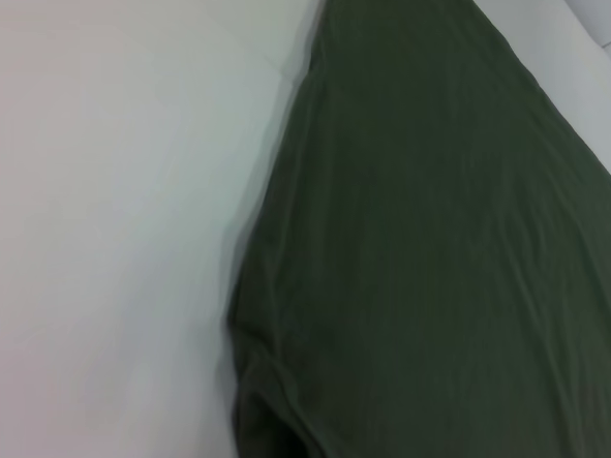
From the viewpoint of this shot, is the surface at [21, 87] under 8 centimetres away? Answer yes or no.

no

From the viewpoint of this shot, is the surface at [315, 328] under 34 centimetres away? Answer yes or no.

yes

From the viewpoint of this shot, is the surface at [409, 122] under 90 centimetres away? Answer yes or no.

yes

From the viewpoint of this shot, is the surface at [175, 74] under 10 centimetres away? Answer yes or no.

no

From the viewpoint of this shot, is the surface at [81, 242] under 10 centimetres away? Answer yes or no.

no

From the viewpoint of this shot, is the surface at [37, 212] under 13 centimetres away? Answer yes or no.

no

